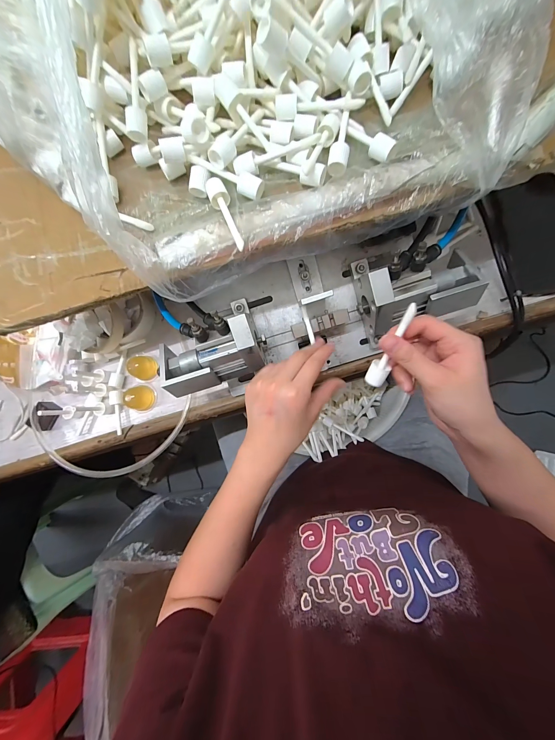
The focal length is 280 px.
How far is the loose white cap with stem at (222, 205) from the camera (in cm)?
25.8
